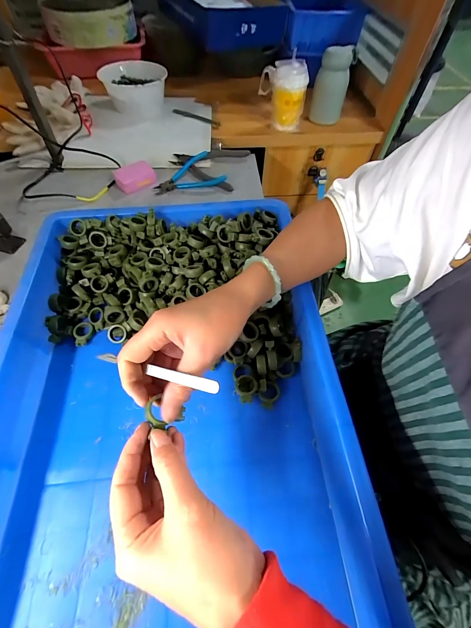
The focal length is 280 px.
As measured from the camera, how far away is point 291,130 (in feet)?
2.374

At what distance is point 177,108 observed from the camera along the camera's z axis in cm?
76.7

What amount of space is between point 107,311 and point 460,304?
1.281ft

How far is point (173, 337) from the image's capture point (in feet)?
0.796

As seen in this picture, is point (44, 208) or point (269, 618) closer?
point (269, 618)

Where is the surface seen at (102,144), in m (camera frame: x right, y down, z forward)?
(-0.318, -0.405, 0.672)

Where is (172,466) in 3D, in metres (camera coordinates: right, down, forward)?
(-0.045, 0.109, 0.202)

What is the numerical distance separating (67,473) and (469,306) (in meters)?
0.421

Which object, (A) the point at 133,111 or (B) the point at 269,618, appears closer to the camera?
(B) the point at 269,618

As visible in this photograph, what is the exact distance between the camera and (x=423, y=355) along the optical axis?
0.263 metres

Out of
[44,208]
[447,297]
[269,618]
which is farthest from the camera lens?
[44,208]

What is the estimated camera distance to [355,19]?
73.3 centimetres

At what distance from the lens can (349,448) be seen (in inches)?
10.71

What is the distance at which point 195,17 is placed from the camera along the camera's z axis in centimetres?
71.8

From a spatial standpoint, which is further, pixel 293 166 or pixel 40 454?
pixel 293 166

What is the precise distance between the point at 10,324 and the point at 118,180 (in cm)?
38.9

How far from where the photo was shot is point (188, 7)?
2.383 ft

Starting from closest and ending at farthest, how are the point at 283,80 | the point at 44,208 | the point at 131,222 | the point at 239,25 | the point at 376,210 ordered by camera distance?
the point at 376,210 < the point at 131,222 < the point at 44,208 < the point at 283,80 < the point at 239,25

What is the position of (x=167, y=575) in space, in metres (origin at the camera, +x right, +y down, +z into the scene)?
(-0.041, 0.159, 0.172)

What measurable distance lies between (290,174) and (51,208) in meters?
0.613

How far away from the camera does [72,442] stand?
1.080 ft

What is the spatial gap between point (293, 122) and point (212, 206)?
1.448 ft

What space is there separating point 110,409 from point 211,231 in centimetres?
27.7
